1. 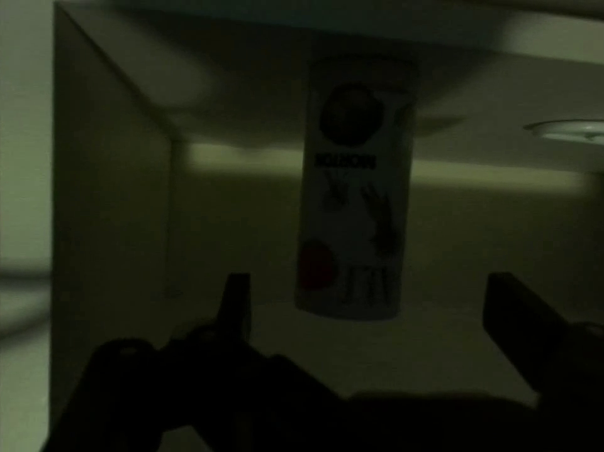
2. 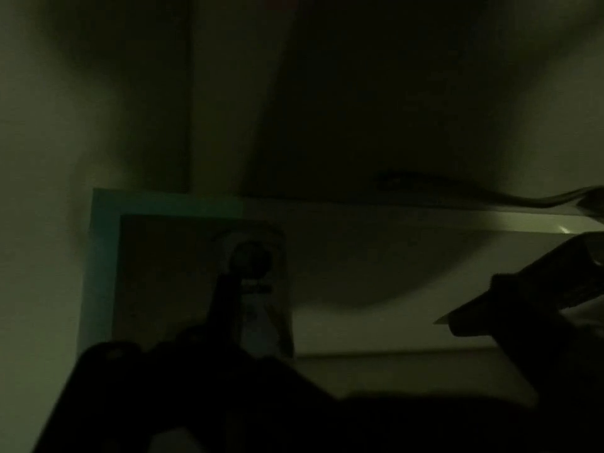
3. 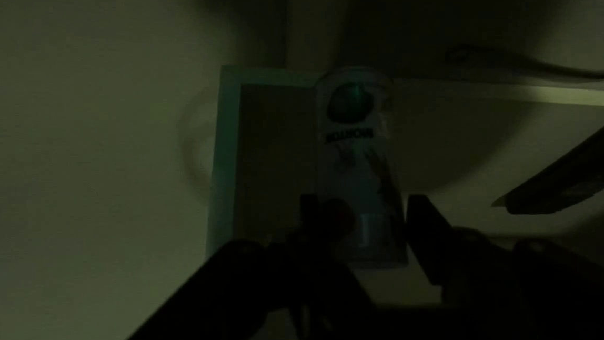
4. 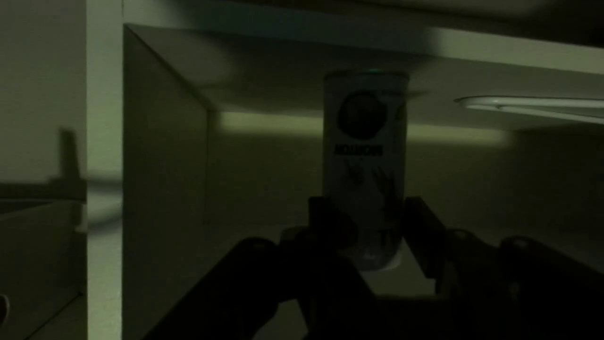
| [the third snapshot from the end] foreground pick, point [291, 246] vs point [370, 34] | point [370, 34] |
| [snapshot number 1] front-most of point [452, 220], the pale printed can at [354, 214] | the pale printed can at [354, 214] |
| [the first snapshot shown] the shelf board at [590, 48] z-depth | 14.6 cm |
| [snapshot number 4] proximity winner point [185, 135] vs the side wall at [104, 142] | the side wall at [104, 142] |
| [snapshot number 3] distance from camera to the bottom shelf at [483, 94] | 26.5 cm |
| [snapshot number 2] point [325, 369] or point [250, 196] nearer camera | point [250, 196] |
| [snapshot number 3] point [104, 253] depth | 57.2 cm |
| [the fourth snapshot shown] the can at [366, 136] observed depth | 15.4 cm |
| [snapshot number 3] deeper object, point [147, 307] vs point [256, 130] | point [147, 307] |
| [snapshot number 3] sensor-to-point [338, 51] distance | 23.9 cm |
